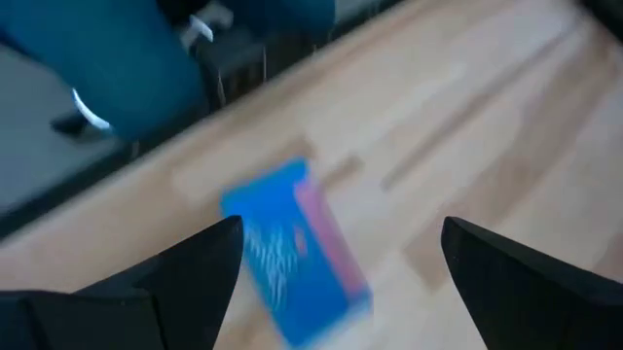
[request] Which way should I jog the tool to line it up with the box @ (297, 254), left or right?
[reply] Left.
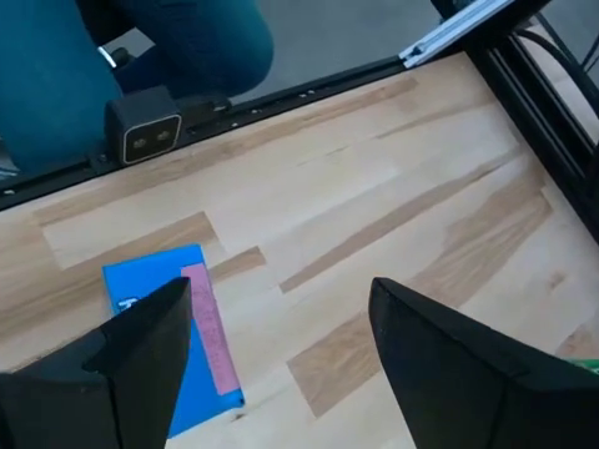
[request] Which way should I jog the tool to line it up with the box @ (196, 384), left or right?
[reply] Left.
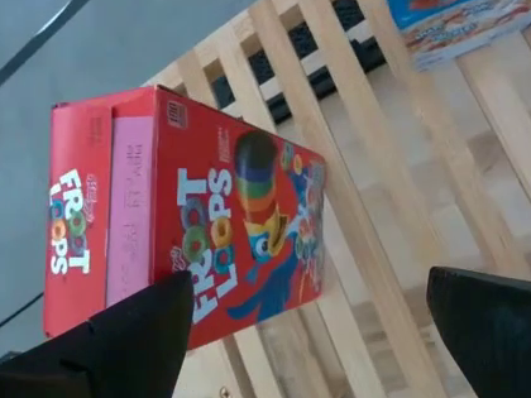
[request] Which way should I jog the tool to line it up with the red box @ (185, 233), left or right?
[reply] Left.
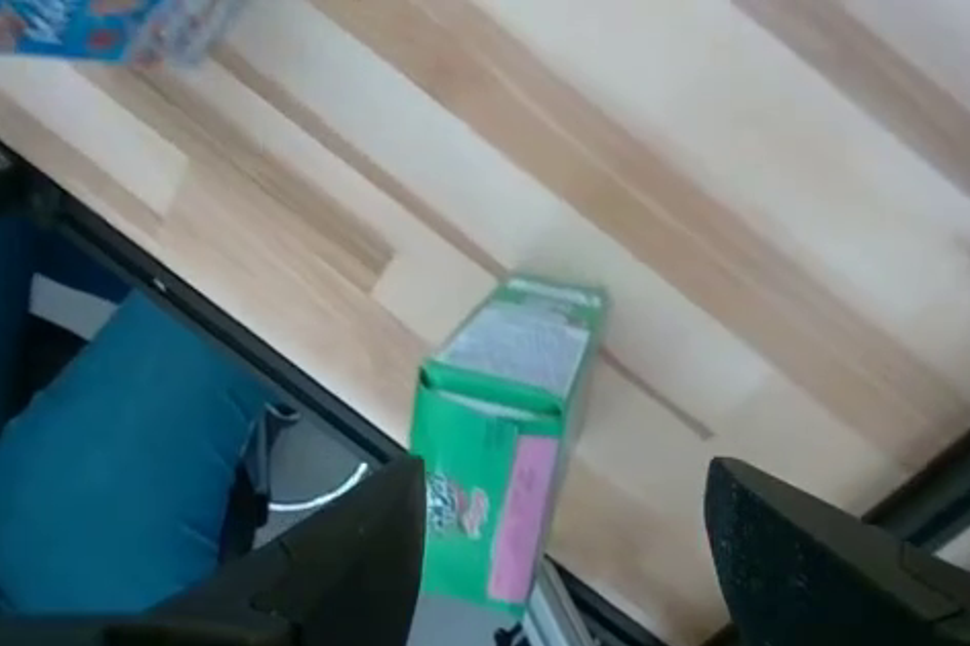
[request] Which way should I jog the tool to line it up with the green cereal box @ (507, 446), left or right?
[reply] Left.
